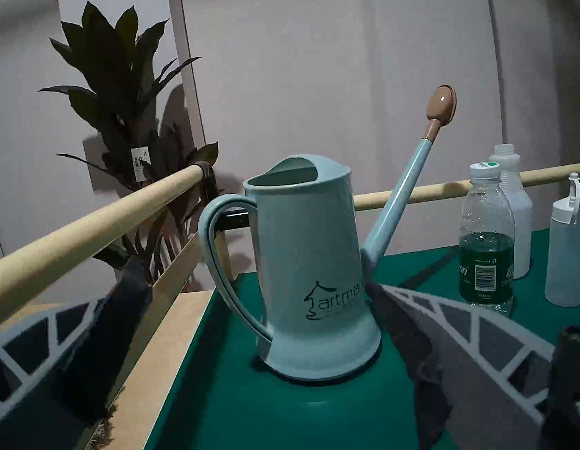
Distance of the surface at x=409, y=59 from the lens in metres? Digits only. 1.27
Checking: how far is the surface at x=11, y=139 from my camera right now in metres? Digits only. 1.47
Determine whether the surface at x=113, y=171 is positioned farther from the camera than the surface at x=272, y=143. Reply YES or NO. NO
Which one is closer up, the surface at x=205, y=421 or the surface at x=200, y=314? surface at x=205, y=421
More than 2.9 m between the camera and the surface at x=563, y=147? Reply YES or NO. NO
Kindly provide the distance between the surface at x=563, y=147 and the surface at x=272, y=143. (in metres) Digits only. 1.49
